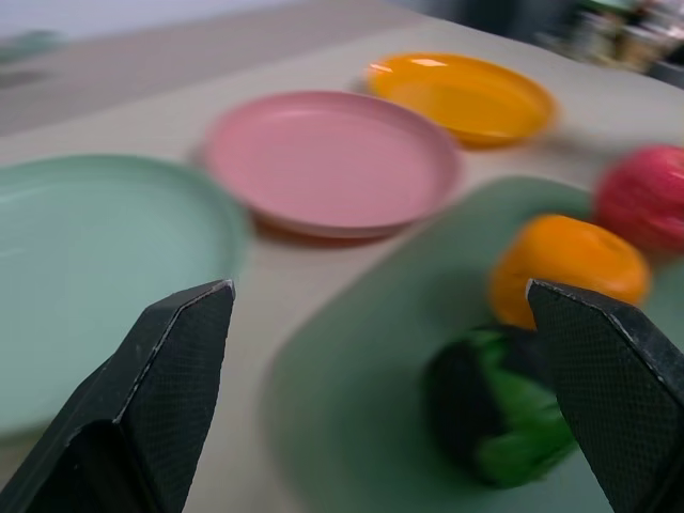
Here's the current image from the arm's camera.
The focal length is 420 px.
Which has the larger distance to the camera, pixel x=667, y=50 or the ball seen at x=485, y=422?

pixel x=667, y=50

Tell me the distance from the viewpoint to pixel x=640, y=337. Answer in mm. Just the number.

68

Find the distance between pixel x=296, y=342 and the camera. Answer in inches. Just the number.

8.3

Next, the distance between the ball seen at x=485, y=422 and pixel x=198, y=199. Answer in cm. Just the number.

20.5

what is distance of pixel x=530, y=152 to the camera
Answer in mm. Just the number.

397

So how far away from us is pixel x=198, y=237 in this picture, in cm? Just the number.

24.7

